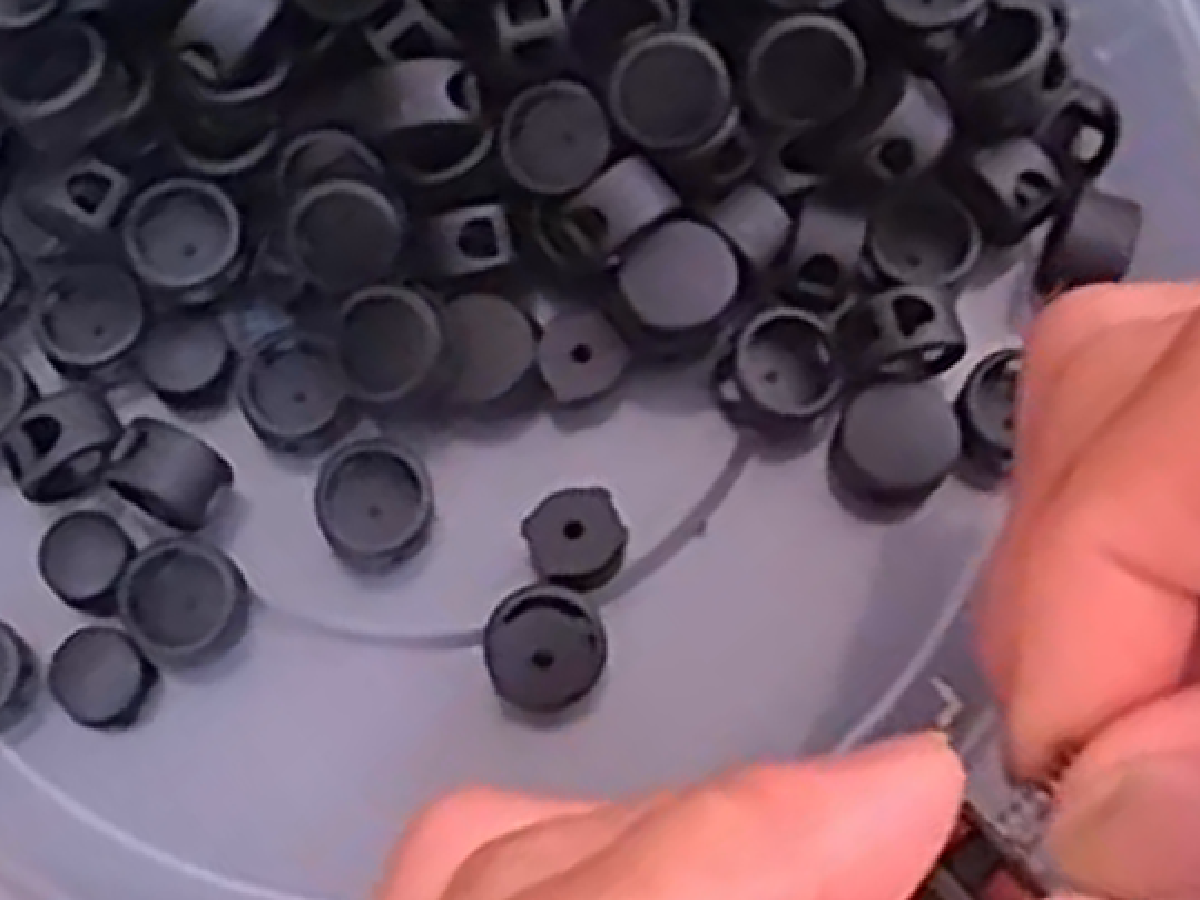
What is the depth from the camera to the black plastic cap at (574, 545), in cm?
24.9
